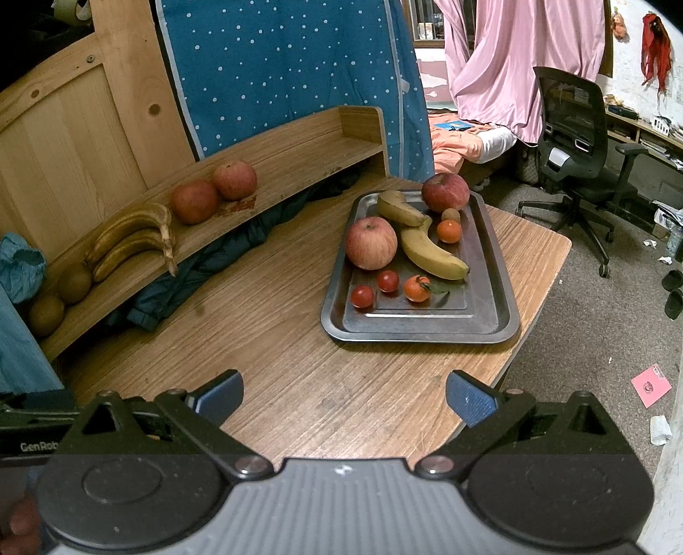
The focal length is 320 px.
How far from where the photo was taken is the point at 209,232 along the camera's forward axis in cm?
39.4

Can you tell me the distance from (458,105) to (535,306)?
2.222 meters

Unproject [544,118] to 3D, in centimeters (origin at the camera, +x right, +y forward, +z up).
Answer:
(99.0, 114.9, 88.3)

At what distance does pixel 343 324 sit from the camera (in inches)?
13.07

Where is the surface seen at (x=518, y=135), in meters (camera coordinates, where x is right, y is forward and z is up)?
(1.129, 1.634, 1.050)

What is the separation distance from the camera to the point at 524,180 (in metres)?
1.892

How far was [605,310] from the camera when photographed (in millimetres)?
1081

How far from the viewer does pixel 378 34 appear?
18.04 inches

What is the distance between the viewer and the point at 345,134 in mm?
575

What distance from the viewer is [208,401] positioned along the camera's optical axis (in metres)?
0.092

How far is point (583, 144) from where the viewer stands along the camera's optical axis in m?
0.955

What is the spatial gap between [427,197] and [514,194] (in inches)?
70.78

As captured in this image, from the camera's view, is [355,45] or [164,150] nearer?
[164,150]

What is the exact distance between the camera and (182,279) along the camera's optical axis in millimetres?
384

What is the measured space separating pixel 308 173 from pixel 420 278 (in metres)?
0.268

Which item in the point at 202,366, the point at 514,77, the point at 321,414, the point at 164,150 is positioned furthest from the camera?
the point at 514,77

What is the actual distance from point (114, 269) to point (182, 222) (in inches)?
4.94

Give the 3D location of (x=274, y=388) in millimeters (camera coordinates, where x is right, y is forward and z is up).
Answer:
(-67, 288, -88)

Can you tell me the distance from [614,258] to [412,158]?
4.842 feet

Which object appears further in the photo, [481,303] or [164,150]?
[164,150]

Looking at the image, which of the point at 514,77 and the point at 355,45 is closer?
the point at 355,45

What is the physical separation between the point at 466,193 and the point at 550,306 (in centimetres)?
106.1

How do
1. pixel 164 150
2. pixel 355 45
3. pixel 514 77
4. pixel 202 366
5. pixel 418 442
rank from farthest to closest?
pixel 514 77
pixel 355 45
pixel 164 150
pixel 202 366
pixel 418 442
